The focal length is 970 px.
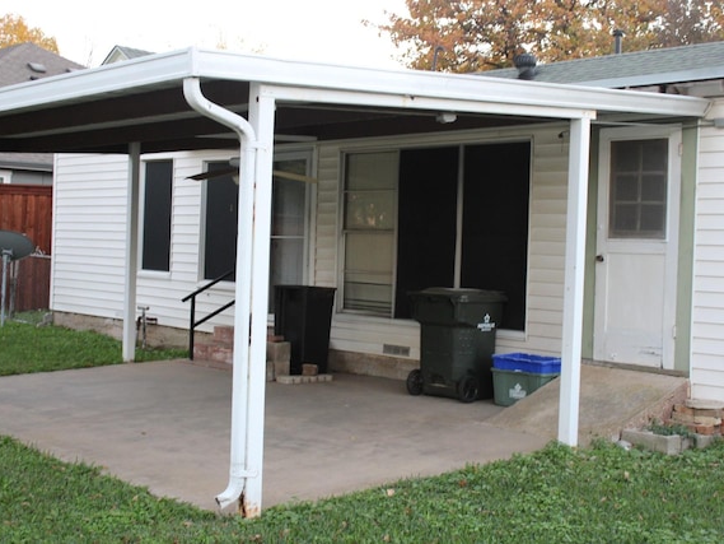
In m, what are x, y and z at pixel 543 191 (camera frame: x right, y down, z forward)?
(1.69, -0.74, 9.04)

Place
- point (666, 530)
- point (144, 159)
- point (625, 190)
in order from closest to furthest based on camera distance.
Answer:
point (666, 530)
point (625, 190)
point (144, 159)

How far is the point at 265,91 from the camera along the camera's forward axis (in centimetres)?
535

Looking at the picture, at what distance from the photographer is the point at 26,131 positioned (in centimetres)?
864

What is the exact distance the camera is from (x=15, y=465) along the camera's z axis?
244 inches

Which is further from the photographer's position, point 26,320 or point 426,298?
point 26,320

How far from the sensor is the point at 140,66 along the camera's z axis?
5.56 meters

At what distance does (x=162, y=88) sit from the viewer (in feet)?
19.6

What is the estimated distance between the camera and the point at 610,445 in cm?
705

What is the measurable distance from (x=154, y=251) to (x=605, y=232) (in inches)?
279

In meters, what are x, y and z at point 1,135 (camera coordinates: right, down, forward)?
(-3.26, -1.23, 8.81)

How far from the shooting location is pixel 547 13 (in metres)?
26.8

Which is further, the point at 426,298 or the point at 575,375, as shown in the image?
the point at 426,298

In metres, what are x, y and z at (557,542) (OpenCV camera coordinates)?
(1.00, 1.38, 4.99)

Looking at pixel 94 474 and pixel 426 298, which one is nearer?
pixel 94 474

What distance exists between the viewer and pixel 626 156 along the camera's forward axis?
27.6 ft

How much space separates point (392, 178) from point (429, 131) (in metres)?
1.28

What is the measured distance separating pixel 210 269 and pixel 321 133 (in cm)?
359

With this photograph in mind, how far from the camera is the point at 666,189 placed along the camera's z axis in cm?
814

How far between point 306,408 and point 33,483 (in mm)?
3113

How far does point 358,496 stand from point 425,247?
4651mm

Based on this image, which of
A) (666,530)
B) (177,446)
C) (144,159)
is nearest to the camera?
(666,530)

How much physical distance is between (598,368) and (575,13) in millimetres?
20452
